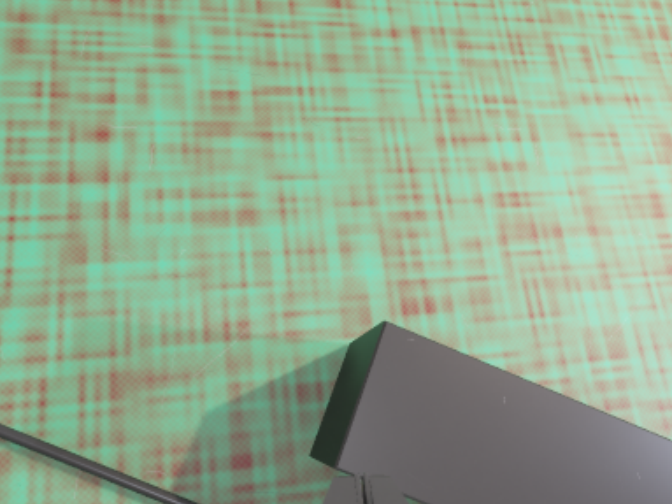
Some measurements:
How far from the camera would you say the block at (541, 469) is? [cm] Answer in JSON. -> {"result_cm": 12.5}
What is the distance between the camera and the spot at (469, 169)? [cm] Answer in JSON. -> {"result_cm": 20.7}
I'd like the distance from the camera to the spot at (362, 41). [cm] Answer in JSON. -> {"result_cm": 21.8}
